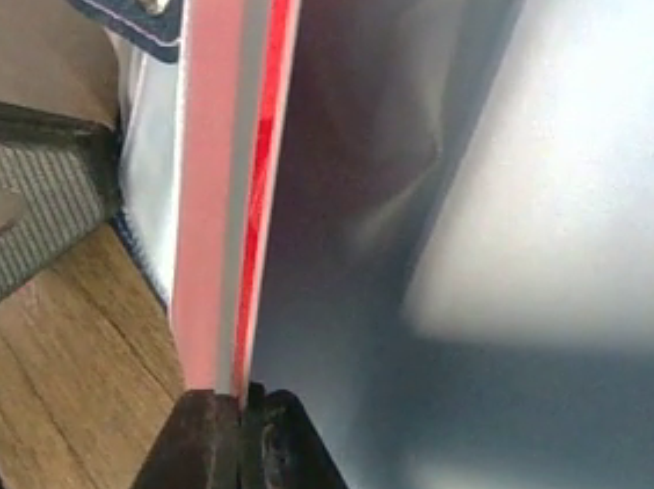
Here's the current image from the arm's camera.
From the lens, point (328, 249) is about 10.4 cm away.
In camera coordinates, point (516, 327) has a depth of 9.8 cm.
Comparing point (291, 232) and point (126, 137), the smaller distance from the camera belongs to point (291, 232).
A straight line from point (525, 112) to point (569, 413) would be 3.0 cm long.
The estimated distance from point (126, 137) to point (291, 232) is 6.9 cm.
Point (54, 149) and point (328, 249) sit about 6.8 cm from each other.
